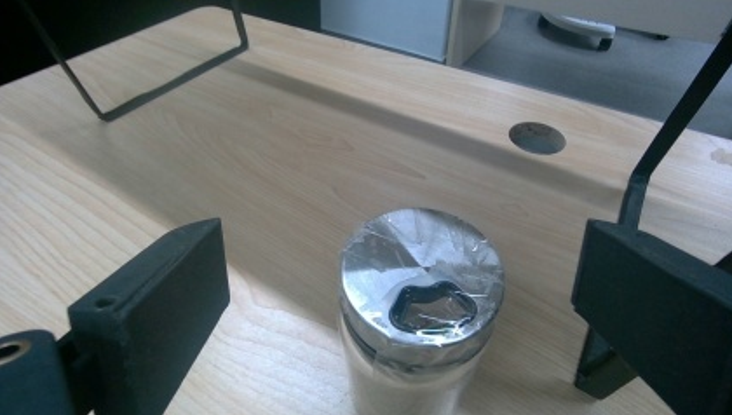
the depth at point (30,210)? No need to be exact.
14 inches
Which is farther away in this picture, point (619,251) or point (427,304)?
point (427,304)
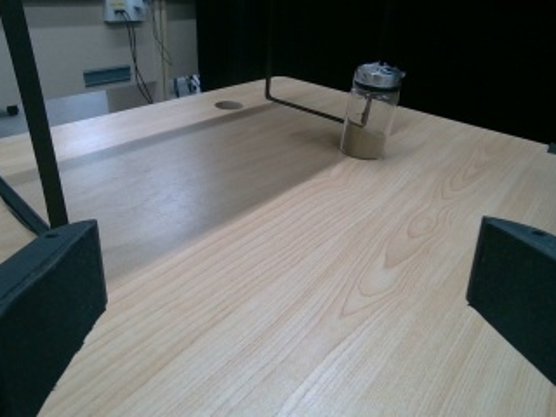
the depth at point (471,325)? No need to be exact.
11 inches
Which is farther away in this picture, point (145,197) or point (214,131)?
point (214,131)
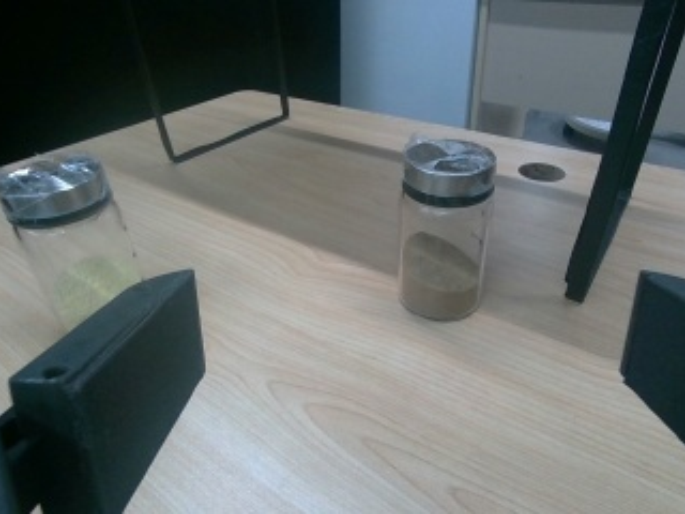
the depth at point (525,198)? No need to be exact.
19 inches
Which is farther away in this picture, point (604,41) or point (31,328)?
point (604,41)
